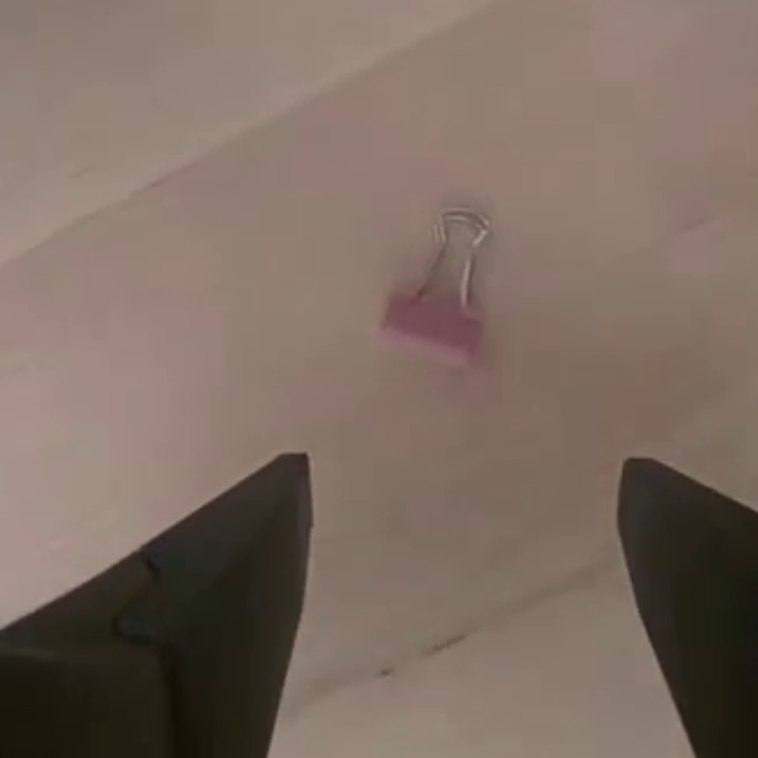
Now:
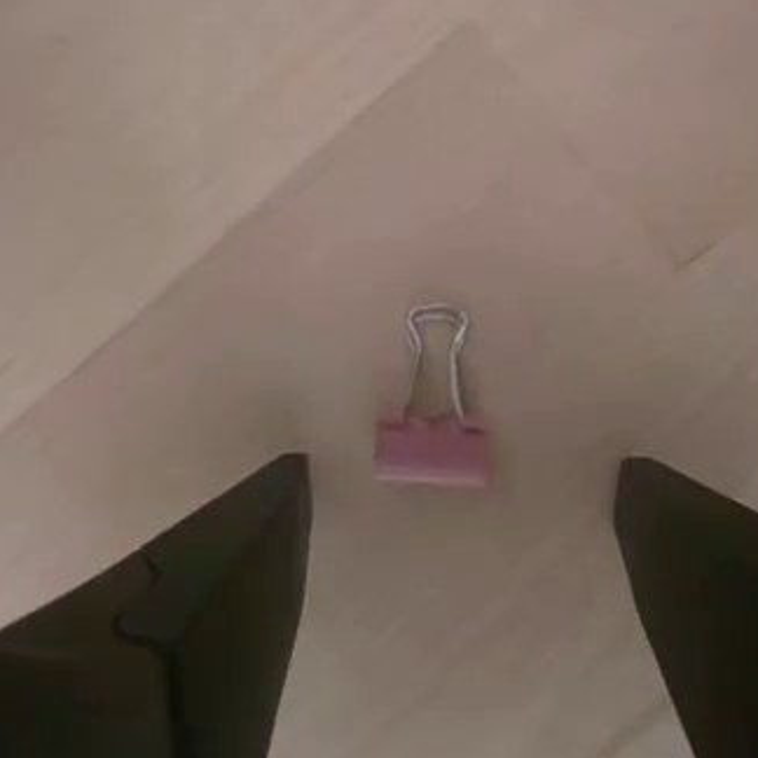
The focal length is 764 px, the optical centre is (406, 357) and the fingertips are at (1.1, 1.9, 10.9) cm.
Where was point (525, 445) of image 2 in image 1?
[512, 342]
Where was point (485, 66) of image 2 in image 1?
[559, 16]
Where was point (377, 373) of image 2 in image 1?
[403, 253]
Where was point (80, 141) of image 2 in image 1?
out of view
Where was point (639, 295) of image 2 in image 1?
[636, 245]
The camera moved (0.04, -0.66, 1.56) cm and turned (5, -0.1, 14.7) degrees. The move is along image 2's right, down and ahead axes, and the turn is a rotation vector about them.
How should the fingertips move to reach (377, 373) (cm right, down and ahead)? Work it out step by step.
Same point in image 1: (403, 253)
Lens distortion: small
Without the rotation = (403, 253) rotated by (-5, 0.1, -14.7) degrees = (387, 324)
Shift in y = 324 - 373 = -49 px
Pixels from centre = 324 - 357 = -33 px
Depth = (focal length * move down - pixels from centre * move ahead) / shift = (764 * (-0.66) - (-33) * 1.56) / (-49) = (-504.24 - (-51.48)) / (-49) = -452.76 / (-49) = 9.2 cm
Right of the camera = (x - centre x) * depth / focal length = (377 - 406) * 9.2 / 764 = -0.3 cm
Down from the camera = (y - centre y) * depth / focal length = (373 - 357) * 9.2 / 764 = 0.2 cm
Offset = (right, down, depth) - fingertips = (-0.3, 0.2, 9.2) - (1.1, 1.9, 10.9) = (-1.4, -1.7, -1.7) cm
Would the fingertips close on that exact spot? no
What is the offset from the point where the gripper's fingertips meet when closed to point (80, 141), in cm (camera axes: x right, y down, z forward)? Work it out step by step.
Same point in image 1: out of view, so can't triangulate
Depth by eye: about 10.6 cm
Right of the camera = (x - centre x) * depth / focal length = (80 - 406) * 10.6 / 764 = -4.5 cm
Down from the camera = (y - centre y) * depth / focal length = (141 - 357) * 10.6 / 764 = -3.0 cm
Offset = (right, down, depth) - fingertips = (-4.5, -3.0, 10.6) - (1.1, 1.9, 10.9) = (-5.6, -4.9, -0.3) cm
Would the fingertips close on that exact spot? no
